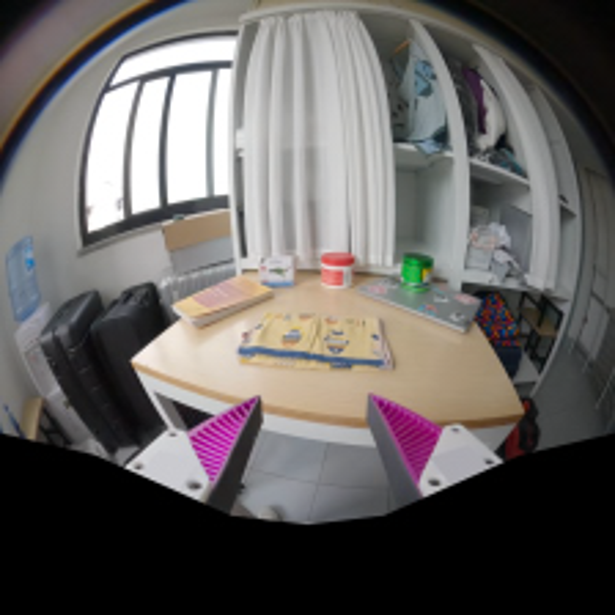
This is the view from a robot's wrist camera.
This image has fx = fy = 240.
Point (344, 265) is 6.8 cm above the tabletop.
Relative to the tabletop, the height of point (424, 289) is 2.1 cm.
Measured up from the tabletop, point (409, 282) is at 3.7 cm.
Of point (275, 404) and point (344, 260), point (275, 404) is lower.
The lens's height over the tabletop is 25.3 cm.
